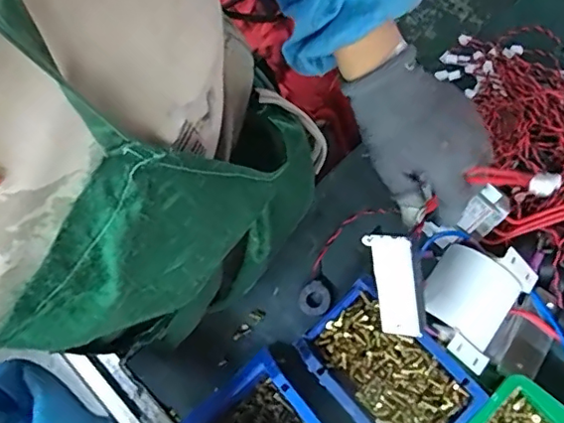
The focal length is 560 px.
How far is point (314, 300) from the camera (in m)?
0.580
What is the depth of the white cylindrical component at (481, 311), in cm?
53.1
